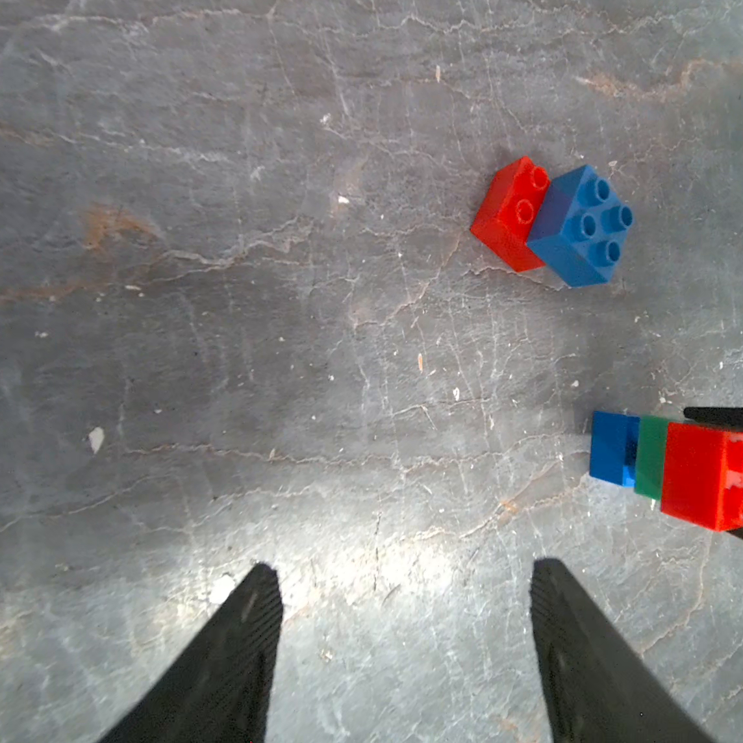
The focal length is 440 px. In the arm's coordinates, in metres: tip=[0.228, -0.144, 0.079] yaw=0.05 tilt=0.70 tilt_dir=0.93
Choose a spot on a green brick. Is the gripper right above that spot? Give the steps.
Green brick: pixel (651, 447)
Spot straight below the gripper: (311, 503)
Offset right in the picture ≈ 0.128 m
Offset up in the picture ≈ 0.015 m
Picture right, in the arm's axes = (cos(yaw), sin(yaw)) = (cos(0.05), sin(0.05)) = (0.999, 0.050)
Picture up, in the arm's axes = (-sin(yaw), cos(yaw)) = (-0.050, 0.999)
Move = offset right × picture right + offset up × picture up = 0.128 × (0.999, 0.050) + 0.015 × (-0.050, 0.999) = (0.127, 0.021) m
New position = tip + move = (0.228, -0.144) + (0.127, 0.021) = (0.355, -0.123) m
Distance to move = √(0.127² + 0.021²) = 0.129 m
Lined up (within 0.02 m)? 0.129 ≥ 0.02, so no
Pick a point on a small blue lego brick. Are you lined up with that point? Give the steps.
Small blue lego brick: pixel (582, 225)
Spot straight below the gripper: (311, 503)
Offset right in the picture ≈ 0.088 m
Offset up in the picture ≈ 0.095 m
Picture right, in the arm's axes = (cos(yaw), sin(yaw)) = (cos(0.05), sin(0.05)) = (0.999, 0.050)
Picture up, in the arm's axes = (-sin(yaw), cos(yaw)) = (-0.050, 0.999)
Move = offset right × picture right + offset up × picture up = 0.088 × (0.999, 0.050) + 0.095 × (-0.050, 0.999) = (0.083, 0.099) m
New position = tip + move = (0.228, -0.144) + (0.083, 0.099) = (0.311, -0.045) m
Distance to move = √(0.083² + 0.099²) = 0.129 m
Lined up (within 0.02 m)? 0.129 ≥ 0.02, so no
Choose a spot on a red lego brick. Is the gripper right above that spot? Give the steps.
Red lego brick: pixel (521, 182)
Spot straight below the gripper: (311, 503)
Offset right in the picture ≈ 0.080 m
Offset up in the picture ≈ 0.116 m
Picture right, in the arm's axes = (cos(yaw), sin(yaw)) = (cos(0.05), sin(0.05)) = (0.999, 0.050)
Picture up, in the arm's axes = (-sin(yaw), cos(yaw)) = (-0.050, 0.999)
Move = offset right × picture right + offset up × picture up = 0.080 × (0.999, 0.050) + 0.116 × (-0.050, 0.999) = (0.074, 0.120) m
New position = tip + move = (0.228, -0.144) + (0.074, 0.120) = (0.302, -0.024) m
Distance to move = √(0.074² + 0.120²) = 0.141 m
Lined up (within 0.02 m)? 0.141 ≥ 0.02, so no
